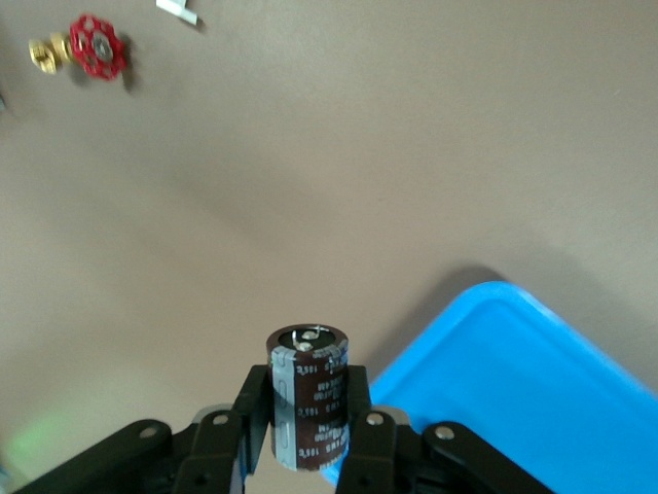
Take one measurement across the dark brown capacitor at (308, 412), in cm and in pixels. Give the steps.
Actual span ≈ 5.2 cm
Edge pixels: (307, 324), (309, 470)
Apparent span = √((309 − 307)² + (470 − 324)²) = 146 px
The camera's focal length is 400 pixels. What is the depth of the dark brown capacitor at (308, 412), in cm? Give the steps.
Distance = focal length × actual span / apparent span = 400 × 5.2 / 146 = 14.2 cm
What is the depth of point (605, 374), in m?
0.318
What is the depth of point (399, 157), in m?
0.343
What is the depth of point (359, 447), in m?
0.103
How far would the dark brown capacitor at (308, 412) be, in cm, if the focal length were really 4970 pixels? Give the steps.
Distance = focal length × actual span / apparent span = 4970 × 5.2 / 146 = 177.0 cm
